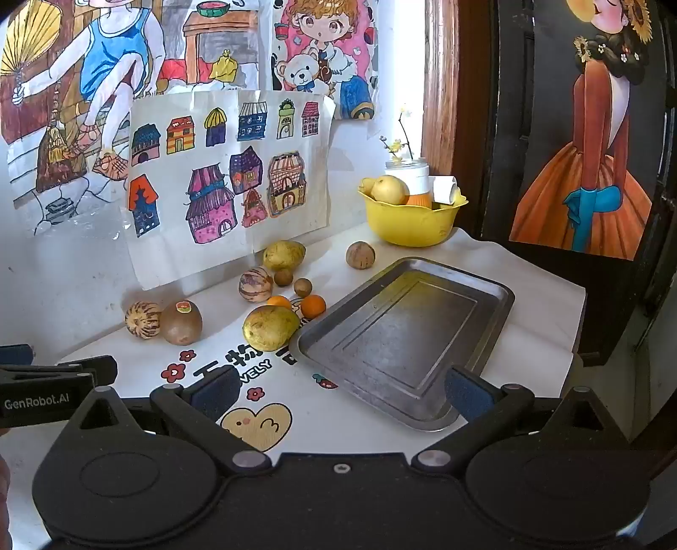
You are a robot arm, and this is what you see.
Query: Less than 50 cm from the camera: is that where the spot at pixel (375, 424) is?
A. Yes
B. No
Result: A. Yes
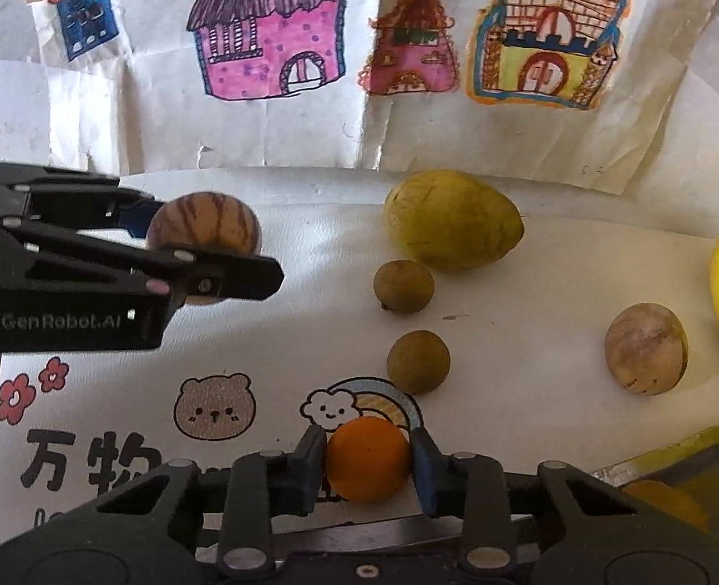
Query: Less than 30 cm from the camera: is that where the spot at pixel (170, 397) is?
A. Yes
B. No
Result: A. Yes
